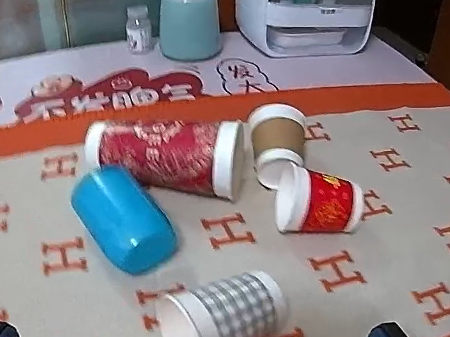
The real-world width of the short red cup at column 315, row 202 is close to 6 centimetres.
Seen from the camera, the short red cup at column 315, row 202 lies at a depth of 39 centimetres.
The segment joining the teal canister at column 189, row 34 and the grey checked paper cup at column 211, row 325 has a length of 57 centimetres.
